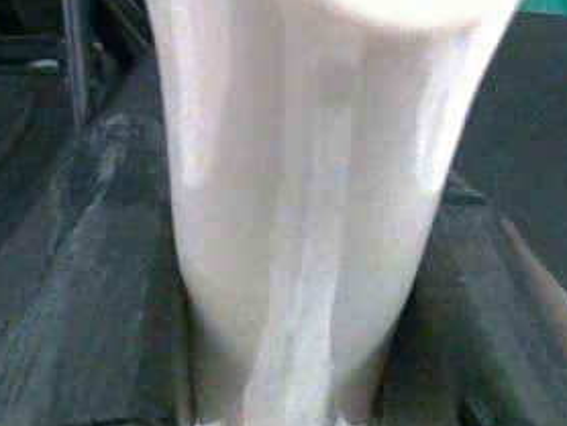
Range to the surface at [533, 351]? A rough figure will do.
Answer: About 6 centimeters.
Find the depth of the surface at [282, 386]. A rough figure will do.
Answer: It's about 8 centimeters away.
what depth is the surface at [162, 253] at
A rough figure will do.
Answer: 7 centimeters.
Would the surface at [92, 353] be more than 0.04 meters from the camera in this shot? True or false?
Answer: true
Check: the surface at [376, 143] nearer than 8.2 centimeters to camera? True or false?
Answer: true
